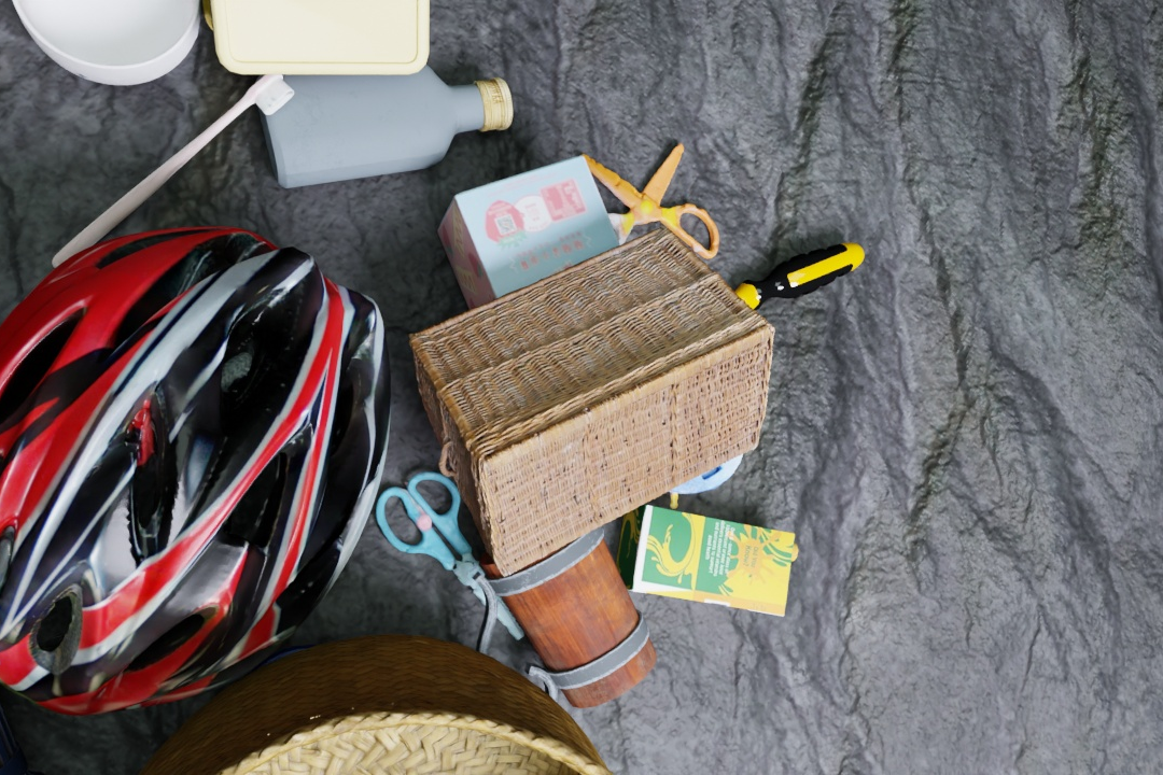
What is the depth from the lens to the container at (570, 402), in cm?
59.4
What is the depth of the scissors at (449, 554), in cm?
65.8
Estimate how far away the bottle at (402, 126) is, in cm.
65.7
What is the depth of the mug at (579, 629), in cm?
63.8
